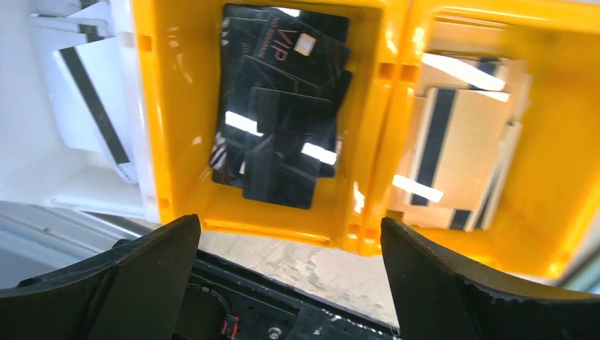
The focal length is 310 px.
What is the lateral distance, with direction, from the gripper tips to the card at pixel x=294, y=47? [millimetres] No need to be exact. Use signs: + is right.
2
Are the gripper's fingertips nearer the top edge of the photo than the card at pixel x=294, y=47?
no
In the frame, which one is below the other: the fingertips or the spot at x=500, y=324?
the spot at x=500, y=324
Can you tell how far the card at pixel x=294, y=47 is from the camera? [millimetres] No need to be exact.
185
